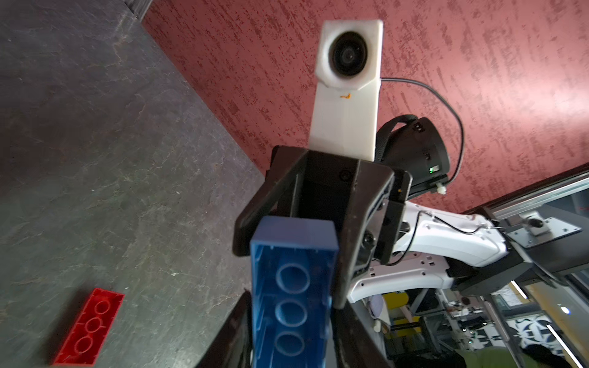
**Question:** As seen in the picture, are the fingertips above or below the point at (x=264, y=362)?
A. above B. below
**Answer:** A

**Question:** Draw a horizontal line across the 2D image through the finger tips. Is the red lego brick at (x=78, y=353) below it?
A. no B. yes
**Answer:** B

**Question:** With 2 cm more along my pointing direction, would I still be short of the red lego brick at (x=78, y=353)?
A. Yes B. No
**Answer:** A

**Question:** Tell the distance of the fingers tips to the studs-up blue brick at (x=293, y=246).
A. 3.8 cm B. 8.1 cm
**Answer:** A

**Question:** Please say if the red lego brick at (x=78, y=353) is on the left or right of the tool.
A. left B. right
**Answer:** A

